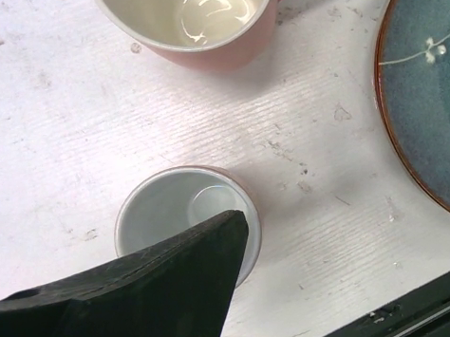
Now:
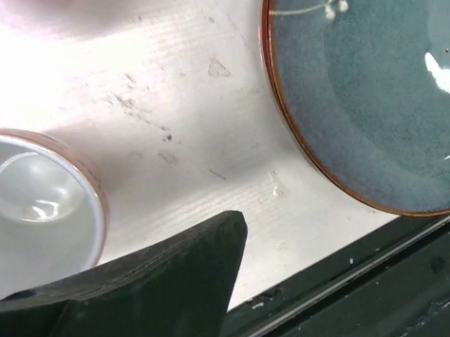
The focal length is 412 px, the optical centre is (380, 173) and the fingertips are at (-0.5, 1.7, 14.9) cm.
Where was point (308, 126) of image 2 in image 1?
[414, 154]
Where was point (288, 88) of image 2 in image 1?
[396, 124]
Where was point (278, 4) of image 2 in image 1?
[385, 56]
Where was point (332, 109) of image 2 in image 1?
[436, 139]
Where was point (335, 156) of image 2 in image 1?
[440, 180]
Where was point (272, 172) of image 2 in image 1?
[388, 198]
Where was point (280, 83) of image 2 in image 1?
[389, 119]
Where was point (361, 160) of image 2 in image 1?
out of view
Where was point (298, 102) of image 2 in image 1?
[405, 135]
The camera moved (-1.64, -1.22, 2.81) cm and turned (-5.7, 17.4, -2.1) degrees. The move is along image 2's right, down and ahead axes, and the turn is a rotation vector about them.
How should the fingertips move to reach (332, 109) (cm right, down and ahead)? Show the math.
Same point in image 1: (436, 139)
Lens distortion: small
With the camera's turn undone = (436, 139) rotated by (5.7, -17.4, 2.1) degrees = (312, 96)
Disparity in x = 312 - 332 = -20 px
Pixels from centre = 312 - 380 = -68 px
Depth = (focal length · move right - pixels from centre · move ahead) / disparity = (412 · (-1.64) - (-68) · 2.81) / (-20) = (-675.68 - (-191.08)) / (-20) = -484.6 / (-20) = 24.2 cm
Right of the camera = (x - centre x) · depth / focal length = (332 - 380) · 24.2 / 412 = -2.8 cm
Down from the camera = (y - centre y) · depth / focal length = (109 - 173) · 24.2 / 412 = -3.8 cm
From the fingertips = (right, down, depth) - fingertips = (-2.8, -3.8, 24.2) - (-0.5, 1.7, 14.9) = (-2.3, -5.5, 9.3) cm
Between the fingers? no
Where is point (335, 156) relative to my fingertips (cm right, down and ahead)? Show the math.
Same point in image 1: (440, 180)
Lens distortion: small
With the camera's turn undone = (440, 180) rotated by (5.7, -17.4, 2.1) degrees = (314, 138)
Disparity in x = 314 - 335 = -21 px
Pixels from centre = 314 - 380 = -66 px
Depth = (focal length · move right - pixels from centre · move ahead) / disparity = (412 · (-1.64) - (-66) · 2.81) / (-21) = (-675.68 - (-185.46)) / (-21) = -490.22 / (-21) = 23.3 cm
Right of the camera = (x - centre x) · depth / focal length = (335 - 380) · 23.3 / 412 = -2.5 cm
Down from the camera = (y - centre y) · depth / focal length = (156 - 173) · 23.3 / 412 = -1.0 cm
From the fingertips = (right, down, depth) - fingertips = (-2.5, -1.0, 23.3) - (-0.5, 1.7, 14.9) = (-2.0, -2.7, 8.4) cm
Between the fingers? no
